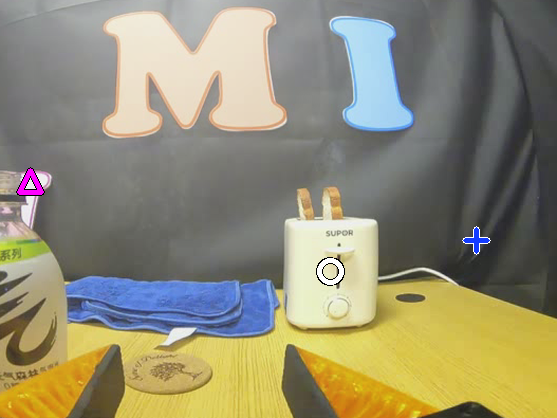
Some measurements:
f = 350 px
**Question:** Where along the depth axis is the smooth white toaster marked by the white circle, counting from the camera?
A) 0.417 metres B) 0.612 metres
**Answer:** A)

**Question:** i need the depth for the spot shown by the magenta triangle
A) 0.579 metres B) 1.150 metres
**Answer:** A)

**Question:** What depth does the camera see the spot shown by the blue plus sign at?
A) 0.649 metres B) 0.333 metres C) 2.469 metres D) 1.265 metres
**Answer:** A)

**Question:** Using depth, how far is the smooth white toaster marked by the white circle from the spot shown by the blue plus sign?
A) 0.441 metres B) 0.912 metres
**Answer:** A)

